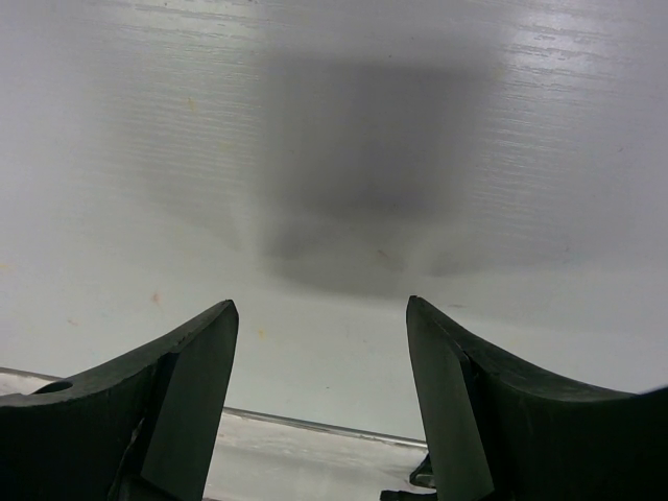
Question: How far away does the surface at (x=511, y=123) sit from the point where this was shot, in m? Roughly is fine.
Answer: 0.11 metres

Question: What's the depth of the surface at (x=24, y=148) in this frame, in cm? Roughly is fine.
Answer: 13 centimetres

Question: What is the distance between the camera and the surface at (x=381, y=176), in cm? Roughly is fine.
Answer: 12 centimetres

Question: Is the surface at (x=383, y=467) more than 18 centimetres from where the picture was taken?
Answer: yep

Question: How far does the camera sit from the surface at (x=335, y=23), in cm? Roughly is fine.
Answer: 9 centimetres

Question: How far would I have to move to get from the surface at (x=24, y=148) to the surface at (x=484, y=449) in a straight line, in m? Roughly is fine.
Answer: 0.16 metres

